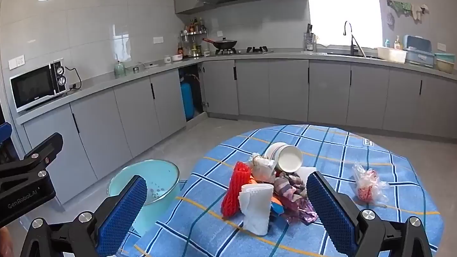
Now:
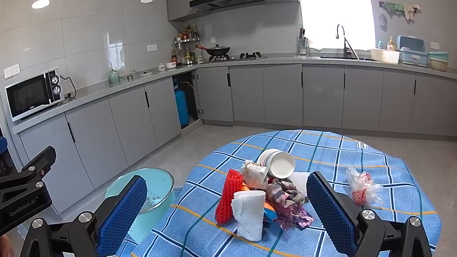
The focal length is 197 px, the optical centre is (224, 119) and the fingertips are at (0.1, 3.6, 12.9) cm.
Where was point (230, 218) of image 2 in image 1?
[236, 212]
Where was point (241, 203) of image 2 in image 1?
[248, 197]
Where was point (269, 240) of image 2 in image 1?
[275, 235]
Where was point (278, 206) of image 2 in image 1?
[285, 200]
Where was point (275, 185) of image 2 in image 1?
[283, 179]
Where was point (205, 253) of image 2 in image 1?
[210, 247]
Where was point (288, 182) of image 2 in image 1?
[295, 177]
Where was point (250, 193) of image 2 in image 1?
[258, 186]
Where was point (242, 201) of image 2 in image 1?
[250, 195]
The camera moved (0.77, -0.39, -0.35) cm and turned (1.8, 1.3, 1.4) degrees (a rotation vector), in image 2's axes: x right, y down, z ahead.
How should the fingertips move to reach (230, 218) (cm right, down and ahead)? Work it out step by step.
Match in image 1: (236, 212)
Lens distortion: too large to triangulate
Depth ≈ 34.3 cm
Right of the camera ≈ 1.1 cm
Down from the camera ≈ 19.0 cm
From the fingertips = (right, down, depth) − fingertips = (1.1, 19.0, 34.3) − (0.1, 3.6, 12.9) = (1.0, 15.4, 21.4) cm
Between the fingers? no
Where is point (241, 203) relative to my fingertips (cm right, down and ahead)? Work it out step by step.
Match in image 1: (248, 197)
Lens distortion: small
Without the rotation = (248, 197) rotated by (-1.8, -1.3, -1.4) degrees = (246, 203)
Disparity in x = 246 − 241 = 5 px, too small to triangulate
Depth ≈ 28.0 cm
Right of the camera ≈ 2.6 cm
Down from the camera ≈ 12.8 cm
From the fingertips = (right, down, depth) − fingertips = (2.6, 12.8, 28.0) − (0.1, 3.6, 12.9) = (2.5, 9.2, 15.1) cm
Between the fingers? no
